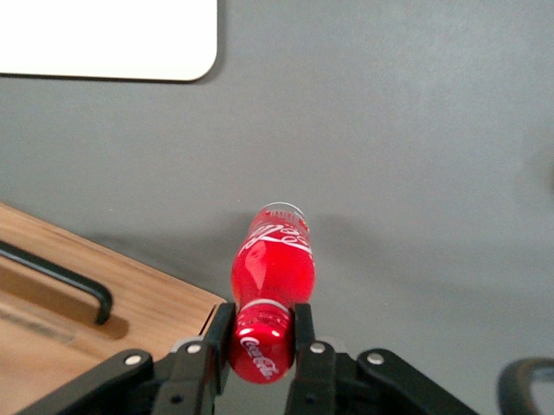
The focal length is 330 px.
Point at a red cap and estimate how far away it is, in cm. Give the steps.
Location: (262, 347)
Edge pixels: (257, 382), (269, 300)
Span in pixels = √((269 - 257)² + (382 - 300)²) = 83 px
Real span ≈ 3.3 cm
Depth = focal length · real span / span in pixels = 330 · 3.3 / 83 = 13.1 cm
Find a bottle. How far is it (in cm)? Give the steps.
Location: (273, 271)
Edge pixels: (233, 291), (310, 294)
Span in pixels = √((310 - 233)² + (294 - 291)²) = 77 px
Real span ≈ 4.2 cm
Depth = focal length · real span / span in pixels = 330 · 4.2 / 77 = 18.0 cm
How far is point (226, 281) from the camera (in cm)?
42.8
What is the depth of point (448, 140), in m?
0.38
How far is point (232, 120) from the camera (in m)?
0.38
